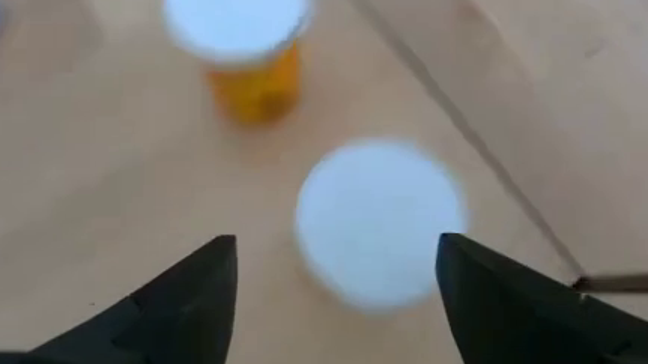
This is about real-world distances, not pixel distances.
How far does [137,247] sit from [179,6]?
9.8cm

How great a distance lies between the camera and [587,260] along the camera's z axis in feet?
0.803

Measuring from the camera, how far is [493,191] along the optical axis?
8.01 inches

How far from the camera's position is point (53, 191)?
0.196m

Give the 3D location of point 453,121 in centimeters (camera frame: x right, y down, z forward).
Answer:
(5.4, -2.6, 21.1)

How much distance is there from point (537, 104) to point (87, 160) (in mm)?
225

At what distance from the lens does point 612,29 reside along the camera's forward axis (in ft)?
0.910

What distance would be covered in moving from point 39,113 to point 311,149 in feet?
0.396

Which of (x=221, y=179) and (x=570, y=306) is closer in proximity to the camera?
(x=570, y=306)

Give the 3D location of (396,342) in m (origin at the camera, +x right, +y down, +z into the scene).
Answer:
(0.027, 0.061, 0.188)

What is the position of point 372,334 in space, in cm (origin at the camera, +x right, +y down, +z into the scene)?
(1.8, 5.8, 18.8)

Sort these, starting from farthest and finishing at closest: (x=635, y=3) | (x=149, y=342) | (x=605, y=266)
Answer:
1. (x=635, y=3)
2. (x=605, y=266)
3. (x=149, y=342)

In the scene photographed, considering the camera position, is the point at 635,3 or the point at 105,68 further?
the point at 635,3

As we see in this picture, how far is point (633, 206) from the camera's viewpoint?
0.252m

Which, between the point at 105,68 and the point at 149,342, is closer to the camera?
the point at 149,342

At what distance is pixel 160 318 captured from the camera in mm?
66

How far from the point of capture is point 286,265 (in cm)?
19.3

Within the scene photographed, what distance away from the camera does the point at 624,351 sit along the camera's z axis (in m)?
0.061

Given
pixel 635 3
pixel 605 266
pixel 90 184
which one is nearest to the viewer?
pixel 90 184

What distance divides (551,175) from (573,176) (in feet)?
0.037

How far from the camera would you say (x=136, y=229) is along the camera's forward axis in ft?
0.635

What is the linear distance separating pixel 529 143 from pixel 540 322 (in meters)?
0.205
